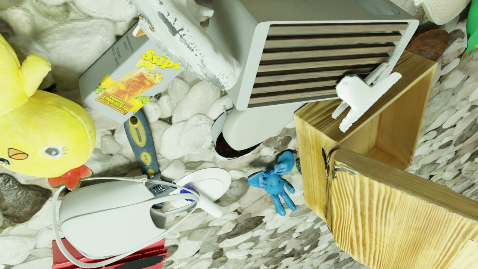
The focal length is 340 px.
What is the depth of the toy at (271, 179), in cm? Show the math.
Endpoints: (283, 151), (283, 216)
Real span ≈ 14.2 cm
Span in the image = 216 - 151 = 65 px
Distance from the camera = focal length * real span / span in the image = 340 * 14.2 / 65 = 74.3 cm
